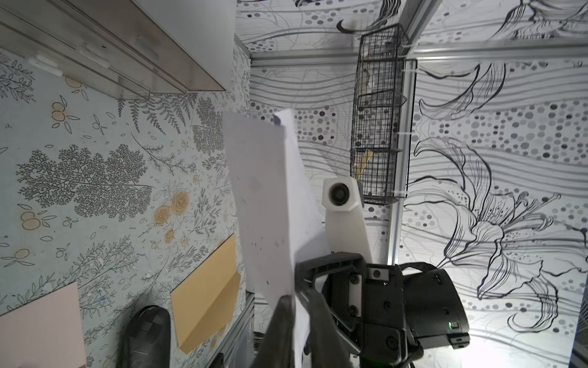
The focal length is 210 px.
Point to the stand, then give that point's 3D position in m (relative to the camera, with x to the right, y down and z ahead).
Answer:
[126, 63], at (-0.146, -0.097, 0.176)

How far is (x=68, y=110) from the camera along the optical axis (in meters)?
0.204

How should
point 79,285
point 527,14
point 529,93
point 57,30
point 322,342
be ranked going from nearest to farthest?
point 322,342, point 57,30, point 79,285, point 527,14, point 529,93

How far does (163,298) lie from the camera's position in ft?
1.113

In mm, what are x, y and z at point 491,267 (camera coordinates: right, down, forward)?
(551, 220, 589)

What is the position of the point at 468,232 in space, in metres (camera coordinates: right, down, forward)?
(0.490, 0.127, 0.594)

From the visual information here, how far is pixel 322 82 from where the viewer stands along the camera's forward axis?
63.1 cm

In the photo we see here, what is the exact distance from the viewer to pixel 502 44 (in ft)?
1.692

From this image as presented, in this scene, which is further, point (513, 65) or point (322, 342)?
point (513, 65)

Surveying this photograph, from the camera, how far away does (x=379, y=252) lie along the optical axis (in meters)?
0.644

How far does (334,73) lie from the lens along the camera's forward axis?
62.2cm

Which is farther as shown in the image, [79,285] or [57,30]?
[79,285]

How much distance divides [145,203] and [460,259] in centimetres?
77.8

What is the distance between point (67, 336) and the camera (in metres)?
0.215

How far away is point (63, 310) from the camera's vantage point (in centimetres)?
21.0

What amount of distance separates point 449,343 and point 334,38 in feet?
2.007

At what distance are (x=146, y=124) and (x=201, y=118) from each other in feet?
0.411

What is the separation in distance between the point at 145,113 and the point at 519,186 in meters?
0.862
